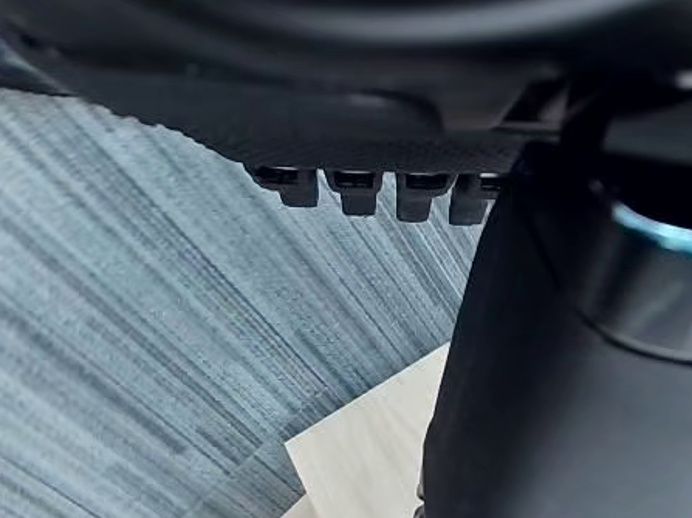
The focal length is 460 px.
Prompt: Estimate how far from the lens the spot at pixel 383,291 is. Give it in millimeters. A rough figure will do. Reply in plain English.
Response: The estimated depth of the spot at pixel 383,291 from the camera is 696 mm.

Prompt: does the spot at pixel 119,306 sit closer to the lens than the spot at pixel 435,189 does
Response: No

Prompt: Between the spot at pixel 67,115 and the spot at pixel 234,138, which is at greater depth? Reply in plain English.
Response: Of the spot at pixel 67,115 and the spot at pixel 234,138, the camera is farther from the spot at pixel 67,115.

Prompt: Camera-to-spot at pixel 369,206 range? Give it in millimeters. A rough figure will do. Reply in plain English.
Response: From the viewpoint of this photo, the spot at pixel 369,206 is 164 mm away.

Prompt: What distance is the spot at pixel 149,136 from the camera at? Give it in millimeters. A rough figure will do. Reply in plain English.
Response: In camera coordinates, the spot at pixel 149,136 has a depth of 549 mm.

Prompt: How far is the spot at pixel 149,136 to the spot at pixel 119,306? Give it in millimeters. A rough figure will do. Reply in plain English.
Response: Measured in 3D, the distance from the spot at pixel 149,136 to the spot at pixel 119,306 is 203 mm.

